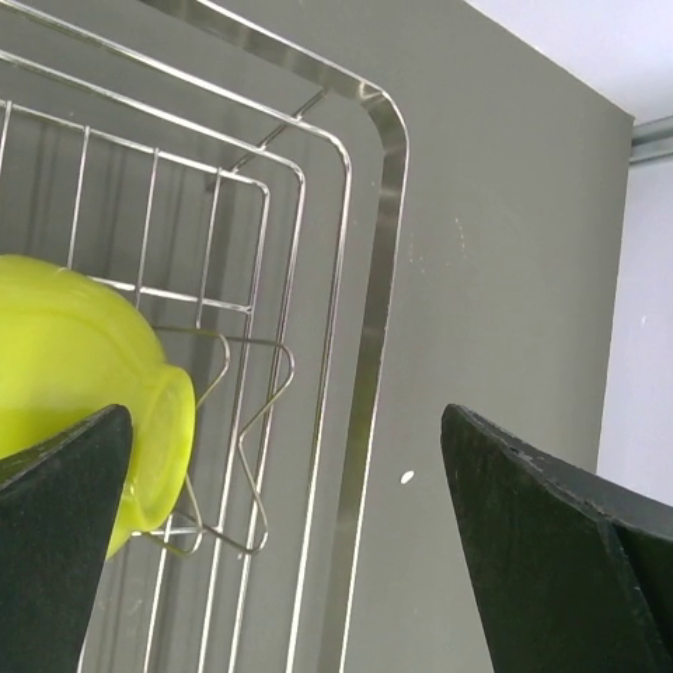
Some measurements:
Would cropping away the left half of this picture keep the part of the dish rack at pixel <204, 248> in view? no
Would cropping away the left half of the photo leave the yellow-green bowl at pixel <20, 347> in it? no
